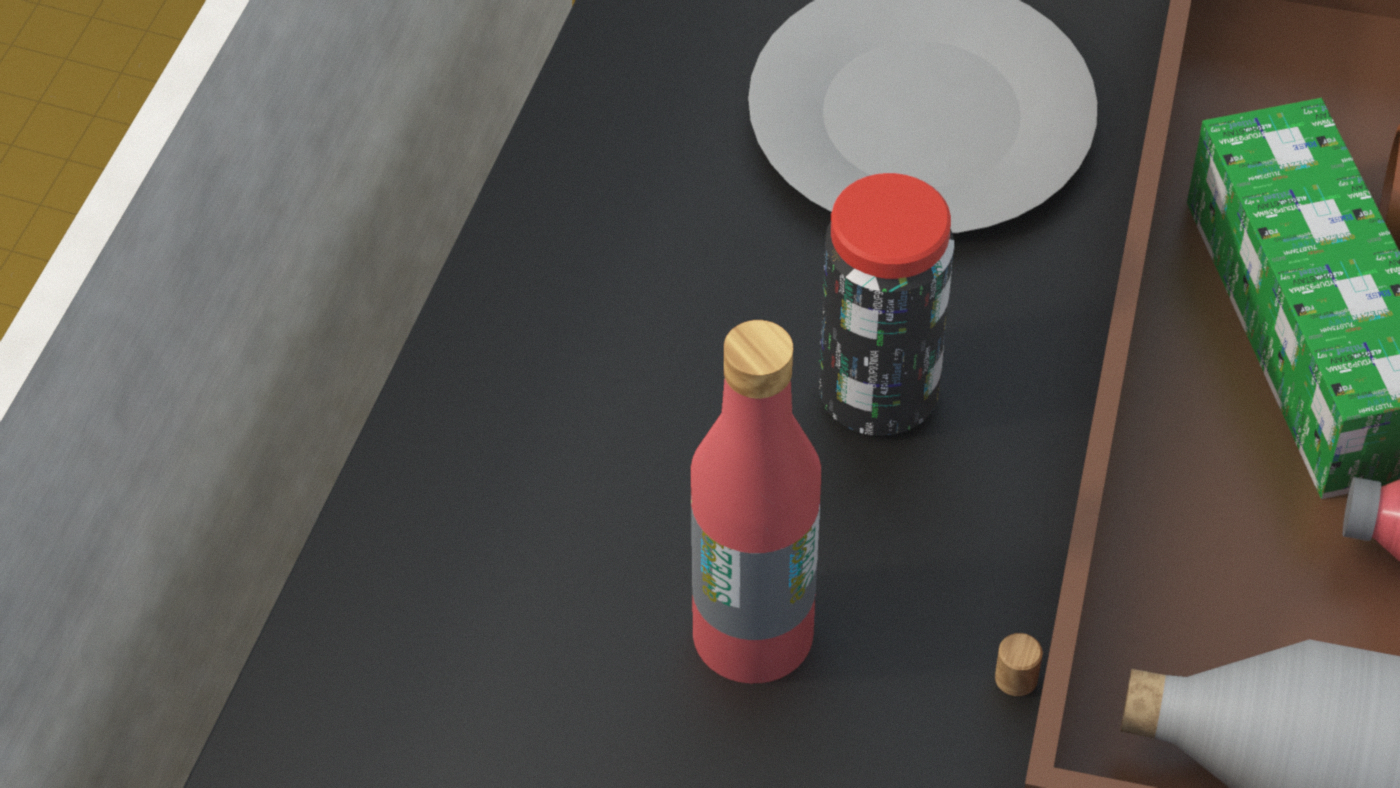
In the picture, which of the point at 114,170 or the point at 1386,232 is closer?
the point at 114,170

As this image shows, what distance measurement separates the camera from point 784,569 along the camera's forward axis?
4.491 feet

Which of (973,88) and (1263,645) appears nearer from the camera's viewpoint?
(1263,645)

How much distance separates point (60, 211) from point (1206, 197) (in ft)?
4.047

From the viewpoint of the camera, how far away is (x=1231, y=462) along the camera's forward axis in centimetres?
151.9

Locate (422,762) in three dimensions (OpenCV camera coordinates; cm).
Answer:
(-13.4, 17.8, 141.9)

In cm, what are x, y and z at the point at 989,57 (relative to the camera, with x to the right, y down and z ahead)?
(16.6, -19.3, 168.9)

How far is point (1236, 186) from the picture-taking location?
154.1cm

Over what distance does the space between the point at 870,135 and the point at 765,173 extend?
0.211ft

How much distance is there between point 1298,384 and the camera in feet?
4.935

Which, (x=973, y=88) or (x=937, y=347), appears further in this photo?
(x=973, y=88)

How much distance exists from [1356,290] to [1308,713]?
0.873ft

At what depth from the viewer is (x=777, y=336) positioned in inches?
50.44

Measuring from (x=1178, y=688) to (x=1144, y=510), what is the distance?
6.05 inches

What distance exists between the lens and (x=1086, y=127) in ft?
5.394

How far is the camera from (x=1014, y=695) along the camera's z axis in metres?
1.438

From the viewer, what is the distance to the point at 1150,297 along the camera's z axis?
1585 millimetres
